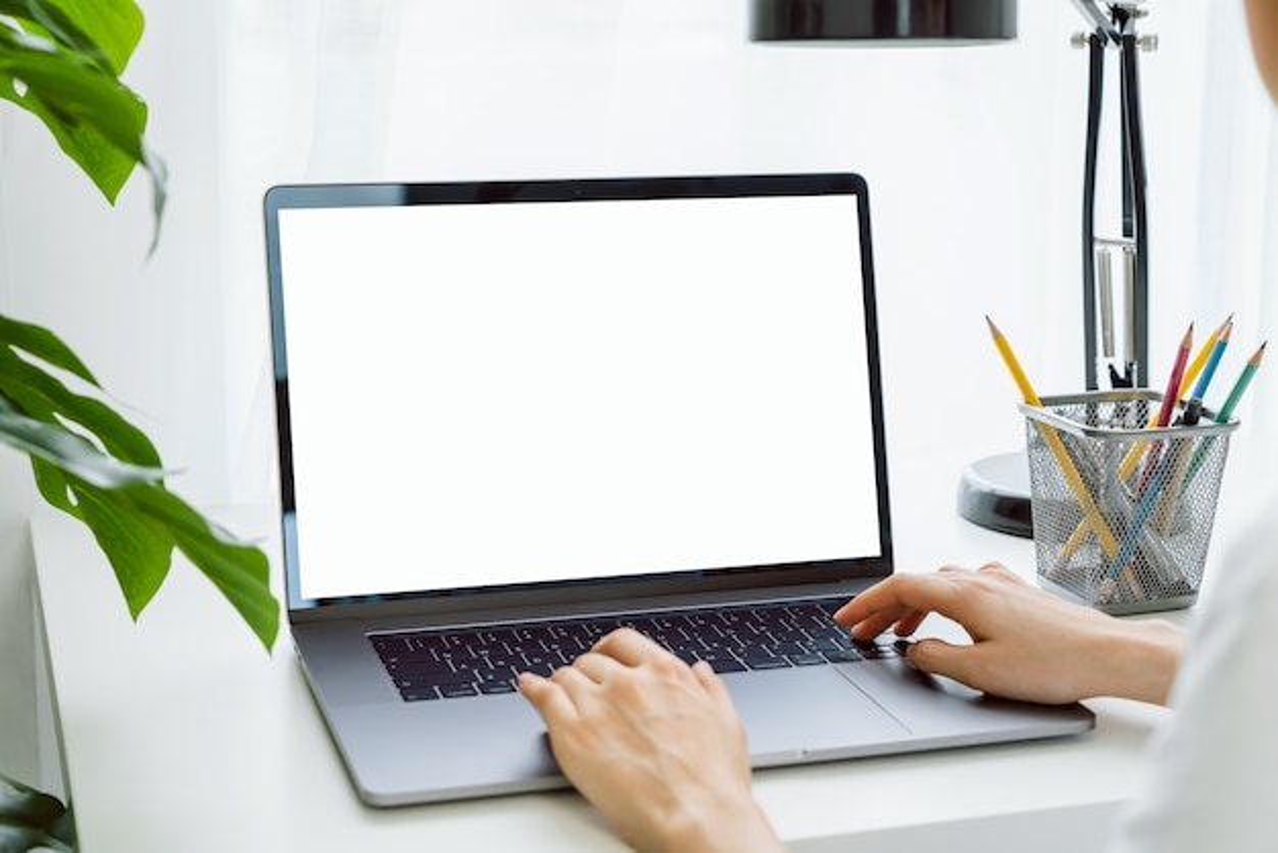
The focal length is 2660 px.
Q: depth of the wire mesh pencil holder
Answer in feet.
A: 4.5
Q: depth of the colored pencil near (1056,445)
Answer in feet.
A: 4.6
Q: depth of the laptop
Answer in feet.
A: 4.5
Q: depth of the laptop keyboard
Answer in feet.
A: 4.3
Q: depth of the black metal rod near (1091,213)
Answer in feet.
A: 5.2
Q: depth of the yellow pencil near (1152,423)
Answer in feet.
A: 4.6
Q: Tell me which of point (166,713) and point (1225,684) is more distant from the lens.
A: point (166,713)
